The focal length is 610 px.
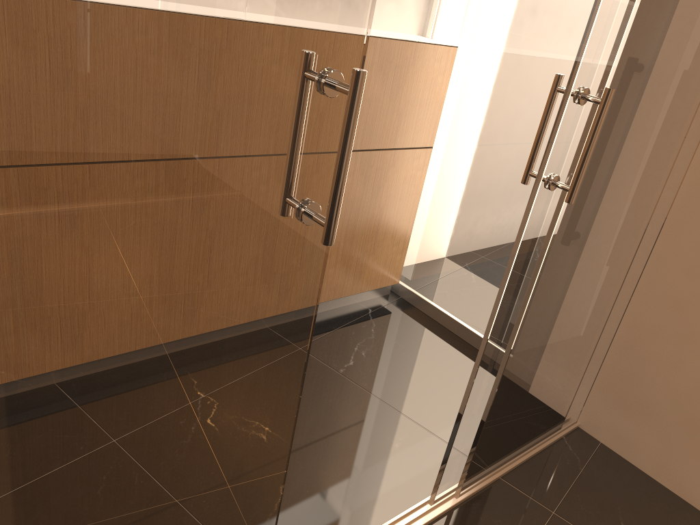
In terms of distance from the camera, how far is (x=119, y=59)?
0.81m

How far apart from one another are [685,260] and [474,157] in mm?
1132

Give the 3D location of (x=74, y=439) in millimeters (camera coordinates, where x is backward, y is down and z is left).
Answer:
(-1033, 301, 469)

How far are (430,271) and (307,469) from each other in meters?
1.52

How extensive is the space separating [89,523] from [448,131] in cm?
258

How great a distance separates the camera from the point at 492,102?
2.98 meters

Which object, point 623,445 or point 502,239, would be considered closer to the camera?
point 623,445

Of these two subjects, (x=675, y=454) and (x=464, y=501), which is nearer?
(x=464, y=501)

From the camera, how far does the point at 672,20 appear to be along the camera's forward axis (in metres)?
1.69

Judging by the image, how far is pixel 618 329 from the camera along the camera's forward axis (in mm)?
2599

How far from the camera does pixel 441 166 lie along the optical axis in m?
3.28

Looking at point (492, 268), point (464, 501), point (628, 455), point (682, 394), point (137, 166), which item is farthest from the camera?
point (492, 268)

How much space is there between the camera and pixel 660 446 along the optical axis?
2.54 meters

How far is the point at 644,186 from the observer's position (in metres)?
2.09

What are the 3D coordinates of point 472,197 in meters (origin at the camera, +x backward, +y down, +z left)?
(-3.16, -0.34, -0.64)

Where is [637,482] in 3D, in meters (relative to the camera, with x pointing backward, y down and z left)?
(-2.54, 0.92, -1.20)

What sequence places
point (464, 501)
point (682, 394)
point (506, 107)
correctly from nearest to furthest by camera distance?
point (464, 501) → point (682, 394) → point (506, 107)

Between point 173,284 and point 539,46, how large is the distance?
2.31 meters

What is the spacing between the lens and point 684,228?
234 cm

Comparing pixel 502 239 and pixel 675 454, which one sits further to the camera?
pixel 502 239

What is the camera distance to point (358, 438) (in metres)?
2.46

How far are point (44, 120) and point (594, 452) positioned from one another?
2.60m

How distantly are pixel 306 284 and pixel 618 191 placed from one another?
48.6 inches
